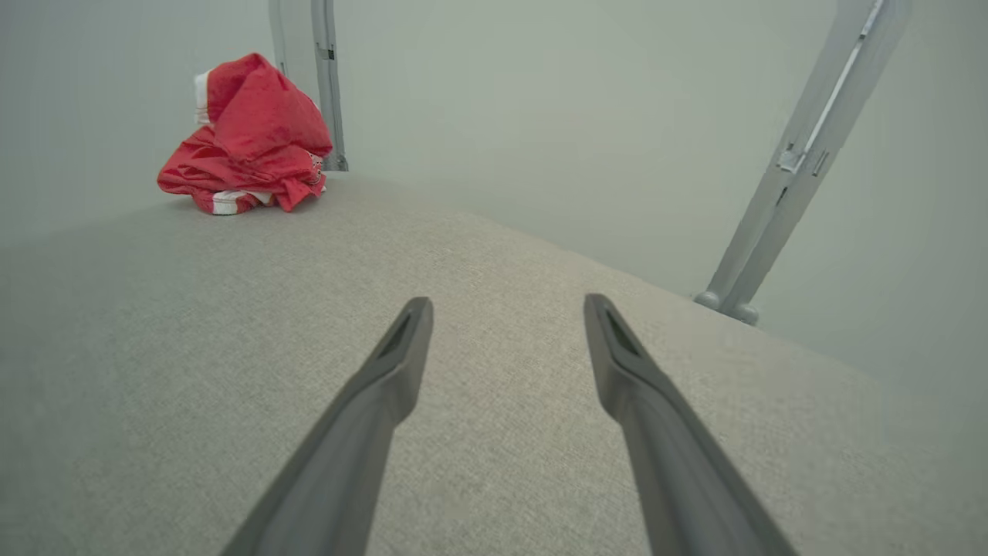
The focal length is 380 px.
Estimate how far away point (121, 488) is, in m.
0.19
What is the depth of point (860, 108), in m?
0.49
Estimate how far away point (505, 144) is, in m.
0.79
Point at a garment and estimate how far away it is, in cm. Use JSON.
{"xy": [247, 139], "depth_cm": 38.4}
